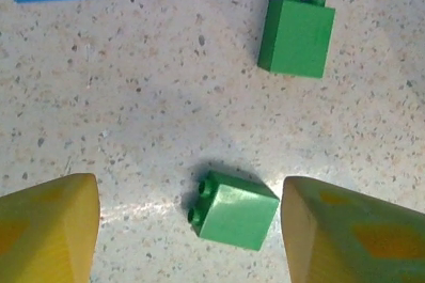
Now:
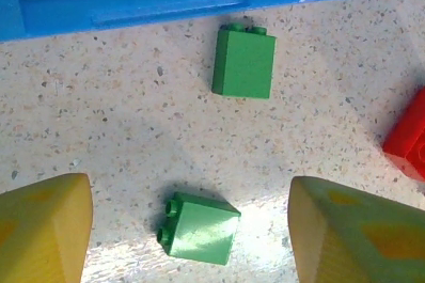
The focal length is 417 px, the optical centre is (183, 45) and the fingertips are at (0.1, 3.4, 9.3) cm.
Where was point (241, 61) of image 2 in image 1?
[294, 35]
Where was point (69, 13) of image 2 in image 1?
out of view
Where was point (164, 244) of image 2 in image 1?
[195, 224]
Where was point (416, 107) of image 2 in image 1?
out of view
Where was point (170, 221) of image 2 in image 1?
[202, 202]
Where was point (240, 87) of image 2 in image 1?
[290, 63]
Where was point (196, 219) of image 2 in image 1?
[230, 202]
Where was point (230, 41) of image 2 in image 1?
[283, 12]
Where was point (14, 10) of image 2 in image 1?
out of view
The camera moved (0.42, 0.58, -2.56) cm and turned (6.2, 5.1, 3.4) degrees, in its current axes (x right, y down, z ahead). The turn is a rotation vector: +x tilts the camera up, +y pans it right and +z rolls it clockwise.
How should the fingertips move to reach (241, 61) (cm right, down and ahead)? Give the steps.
Match in image 1: (294, 35)
Lens distortion: small
Without the rotation = (294, 35) rotated by (-6.2, -5.1, -3.4) degrees = (256, 75)
Parallax in x = 256 - 241 = 15 px
Pixels from centre = 256 - 183 = 73 px
Depth = (focal length * move right - pixels from centre * move ahead) / parallax = (417 * 0.42 - 73 * (-2.56)) / 15 = (175.14 - (-186.88)) / 15 = 362.02 / 15 = 24.1 cm
Right of the camera = (x - centre x) * depth / focal length = (241 - 183) * 24.1 / 417 = 3.4 cm
Down from the camera = (y - centre y) * depth / focal length = (61 - 45) * 24.1 / 417 = 0.9 cm
From the fingertips = (right, down, depth) - fingertips = (3.4, 0.9, 24.1) - (0.1, 3.4, 9.3) = (3.3, -2.5, 14.8) cm
Would the fingertips close on that exact spot? no
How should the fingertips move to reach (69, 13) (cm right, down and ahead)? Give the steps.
Match in image 1: out of view, so can't triangulate
Depth ~ 17.5 cm
Right of the camera = (x - centre x) * depth / focal length = (69 - 183) * 17.5 / 417 = -4.8 cm
Down from the camera = (y - centre y) * depth / focal length = (13 - 45) * 17.5 / 417 = -1.3 cm
From the fingertips = (right, down, depth) - fingertips = (-4.8, -1.3, 17.5) - (0.1, 3.4, 9.3) = (-4.9, -4.7, 8.2) cm
Would the fingertips close on that exact spot? no
